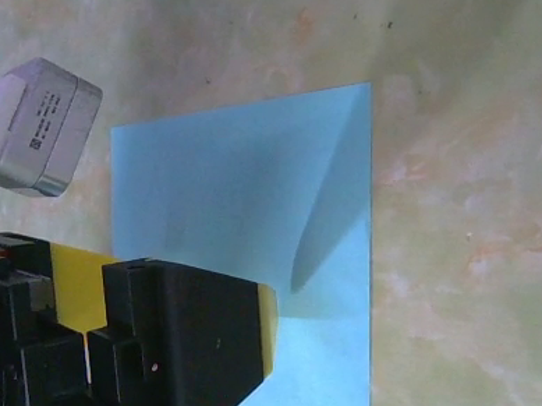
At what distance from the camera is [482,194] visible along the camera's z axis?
163mm

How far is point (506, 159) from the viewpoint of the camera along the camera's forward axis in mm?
158

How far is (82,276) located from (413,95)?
0.173m

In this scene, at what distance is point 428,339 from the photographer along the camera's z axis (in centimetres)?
17.8

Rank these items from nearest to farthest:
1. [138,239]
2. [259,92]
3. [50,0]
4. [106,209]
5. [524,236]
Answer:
1. [524,236]
2. [259,92]
3. [138,239]
4. [106,209]
5. [50,0]

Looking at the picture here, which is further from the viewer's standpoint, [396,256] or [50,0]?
[50,0]

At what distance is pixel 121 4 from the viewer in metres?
0.331

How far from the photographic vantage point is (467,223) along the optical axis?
0.549 feet

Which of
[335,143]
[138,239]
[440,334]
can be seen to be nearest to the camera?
[440,334]

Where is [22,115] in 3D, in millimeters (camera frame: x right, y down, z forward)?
(-82, -29, 194)

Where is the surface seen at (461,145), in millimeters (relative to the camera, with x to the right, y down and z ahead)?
(61, -18, 169)

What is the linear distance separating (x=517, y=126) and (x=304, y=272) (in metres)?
0.104

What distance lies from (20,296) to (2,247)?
2.33 inches

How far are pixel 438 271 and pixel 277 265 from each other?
7.9 centimetres

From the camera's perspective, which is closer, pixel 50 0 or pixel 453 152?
pixel 453 152

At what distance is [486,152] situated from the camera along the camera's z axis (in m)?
0.162

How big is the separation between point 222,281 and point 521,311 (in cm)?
9.5

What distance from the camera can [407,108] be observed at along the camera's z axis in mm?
184

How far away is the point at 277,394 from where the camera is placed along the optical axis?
0.771ft

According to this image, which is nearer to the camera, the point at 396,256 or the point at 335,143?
the point at 396,256

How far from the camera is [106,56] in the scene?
34.6cm

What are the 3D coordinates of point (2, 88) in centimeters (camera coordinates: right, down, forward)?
(-8.7, -3.7, 19.1)

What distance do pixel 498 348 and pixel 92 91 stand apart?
16.7 cm
